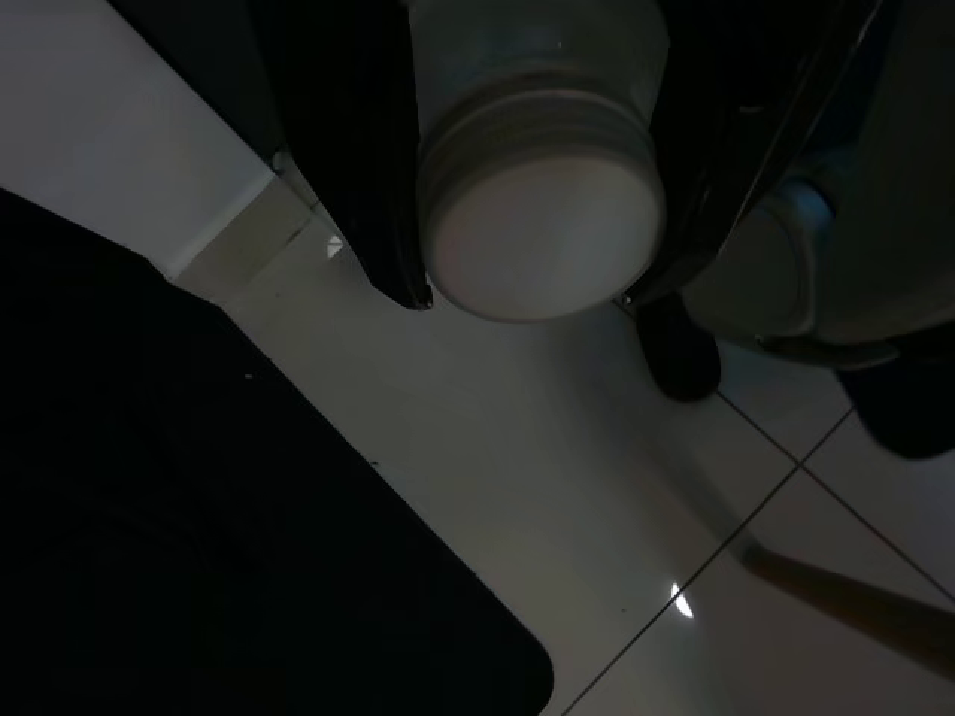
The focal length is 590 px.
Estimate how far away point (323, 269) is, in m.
0.660
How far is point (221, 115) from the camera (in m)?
0.488
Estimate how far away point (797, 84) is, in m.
0.062
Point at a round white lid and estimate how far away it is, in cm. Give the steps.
Position in the image: (537, 211)
Endpoints: (533, 77), (550, 318)
Apparent size = √((550 - 533)² + (318 - 77)²) = 242 px
Actual size ≈ 3.2 cm
Depth = focal length × actual size / apparent size = 590 × 3.2 / 242 = 7.8 cm
